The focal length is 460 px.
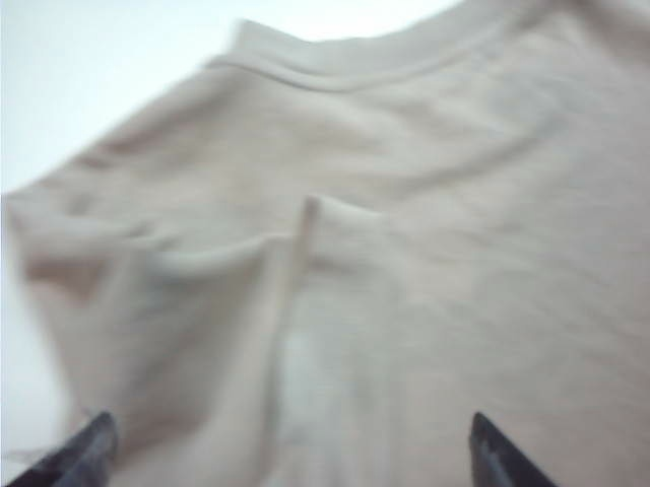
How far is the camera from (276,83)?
8.27 inches

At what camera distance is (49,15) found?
21.1 centimetres

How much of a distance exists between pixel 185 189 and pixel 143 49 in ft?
0.241

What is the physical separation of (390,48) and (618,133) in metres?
0.118

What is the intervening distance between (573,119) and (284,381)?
0.182 metres

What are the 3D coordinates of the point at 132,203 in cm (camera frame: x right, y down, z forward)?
(-8.3, -1.7, 19.2)

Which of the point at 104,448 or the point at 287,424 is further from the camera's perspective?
the point at 287,424

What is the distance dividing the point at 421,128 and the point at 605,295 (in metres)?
0.111

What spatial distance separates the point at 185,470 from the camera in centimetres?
16.9

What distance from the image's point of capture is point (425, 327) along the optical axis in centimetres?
18.5

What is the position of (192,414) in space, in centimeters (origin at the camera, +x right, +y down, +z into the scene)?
(-5.2, 6.3, 17.2)

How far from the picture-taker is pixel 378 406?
18.0cm

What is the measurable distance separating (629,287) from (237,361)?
0.175 meters

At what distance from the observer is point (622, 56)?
0.781 feet

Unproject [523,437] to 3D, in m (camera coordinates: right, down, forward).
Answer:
(0.075, 0.077, 0.184)

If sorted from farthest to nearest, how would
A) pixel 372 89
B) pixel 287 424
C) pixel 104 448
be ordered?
1. pixel 372 89
2. pixel 287 424
3. pixel 104 448

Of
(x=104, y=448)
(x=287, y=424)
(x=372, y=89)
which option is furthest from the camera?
(x=372, y=89)

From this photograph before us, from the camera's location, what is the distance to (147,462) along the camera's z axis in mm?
170

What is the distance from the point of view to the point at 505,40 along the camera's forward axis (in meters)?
0.231

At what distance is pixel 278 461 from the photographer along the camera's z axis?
0.170 m

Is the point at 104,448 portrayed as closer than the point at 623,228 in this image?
Yes

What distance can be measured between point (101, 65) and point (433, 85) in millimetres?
151
